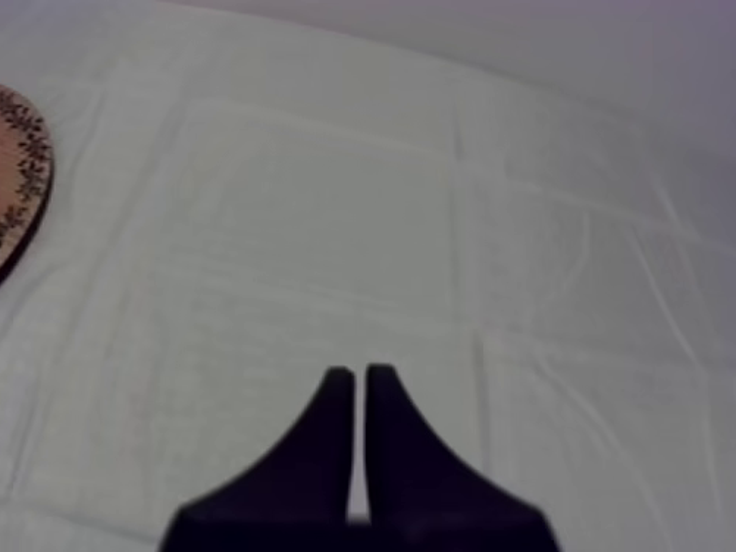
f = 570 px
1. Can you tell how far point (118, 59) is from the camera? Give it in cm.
Depth: 47.7 cm.
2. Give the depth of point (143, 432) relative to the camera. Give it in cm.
26.1 cm from the camera.
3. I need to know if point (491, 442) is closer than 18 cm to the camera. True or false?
false
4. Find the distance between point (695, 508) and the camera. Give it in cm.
Approximately 29.5 cm.
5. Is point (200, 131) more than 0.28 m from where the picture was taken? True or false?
true
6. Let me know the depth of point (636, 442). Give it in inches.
About 12.7 in.
